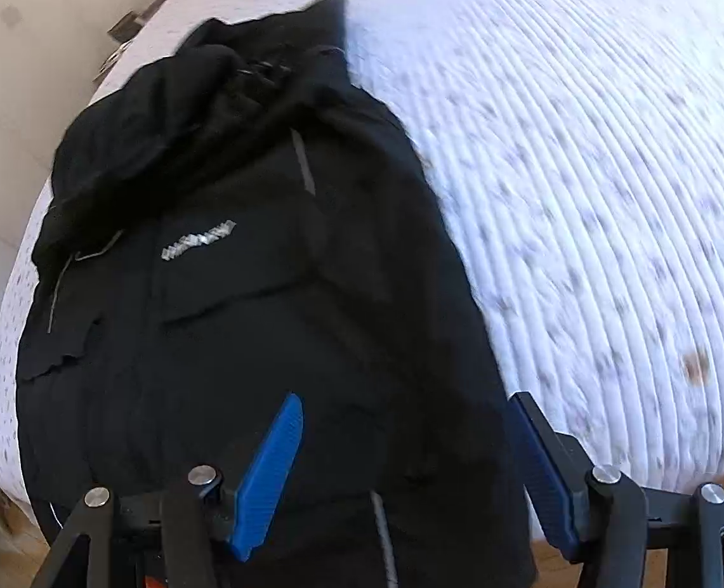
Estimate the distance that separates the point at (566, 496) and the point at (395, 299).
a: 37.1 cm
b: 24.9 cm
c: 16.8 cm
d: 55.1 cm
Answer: c
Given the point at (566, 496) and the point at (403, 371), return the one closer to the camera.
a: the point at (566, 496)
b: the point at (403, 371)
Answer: a
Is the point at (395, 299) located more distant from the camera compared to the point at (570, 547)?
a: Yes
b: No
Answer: a
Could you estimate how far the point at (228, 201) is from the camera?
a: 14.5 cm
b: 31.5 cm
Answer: b
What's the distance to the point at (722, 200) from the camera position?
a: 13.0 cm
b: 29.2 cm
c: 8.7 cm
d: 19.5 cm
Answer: d
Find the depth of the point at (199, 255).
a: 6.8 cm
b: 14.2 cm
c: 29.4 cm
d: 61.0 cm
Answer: c
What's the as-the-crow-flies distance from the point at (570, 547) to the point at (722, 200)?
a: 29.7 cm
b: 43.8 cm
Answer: a
